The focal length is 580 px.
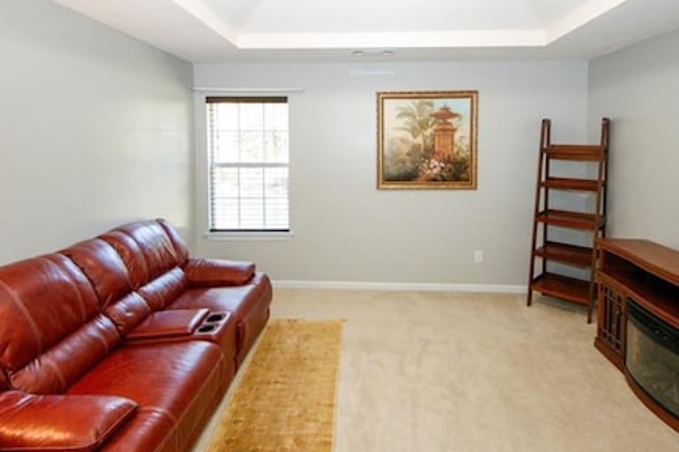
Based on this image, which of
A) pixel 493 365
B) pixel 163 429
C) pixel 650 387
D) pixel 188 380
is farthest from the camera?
pixel 493 365

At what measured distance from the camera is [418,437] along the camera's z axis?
9.59ft

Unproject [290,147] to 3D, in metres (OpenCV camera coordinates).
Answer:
(-0.50, -0.79, 6.06)

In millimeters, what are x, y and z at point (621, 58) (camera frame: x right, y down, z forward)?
(2359, -1389, 4955)

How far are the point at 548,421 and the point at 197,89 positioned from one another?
15.0ft

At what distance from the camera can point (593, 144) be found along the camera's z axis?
5516mm

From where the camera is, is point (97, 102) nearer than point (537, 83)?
Yes

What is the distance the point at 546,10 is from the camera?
4.57 m

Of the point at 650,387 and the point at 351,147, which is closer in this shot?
the point at 650,387

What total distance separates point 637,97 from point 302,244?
333cm

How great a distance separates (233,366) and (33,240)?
4.41 feet

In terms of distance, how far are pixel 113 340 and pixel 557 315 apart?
373 centimetres

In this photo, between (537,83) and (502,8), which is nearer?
(502,8)

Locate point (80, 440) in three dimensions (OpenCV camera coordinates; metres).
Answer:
(-0.85, 0.71, 1.89)

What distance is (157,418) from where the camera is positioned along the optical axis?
2212 mm

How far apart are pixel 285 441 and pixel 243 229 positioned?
357 centimetres

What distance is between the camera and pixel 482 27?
16.2ft

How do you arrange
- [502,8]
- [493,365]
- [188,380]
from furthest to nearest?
1. [502,8]
2. [493,365]
3. [188,380]

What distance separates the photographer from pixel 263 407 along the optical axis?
324 cm

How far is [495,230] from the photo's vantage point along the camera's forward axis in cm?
591

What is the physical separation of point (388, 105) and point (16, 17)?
3.55 meters

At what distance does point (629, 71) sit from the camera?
4.80 metres

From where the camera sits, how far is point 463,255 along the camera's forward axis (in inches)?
236
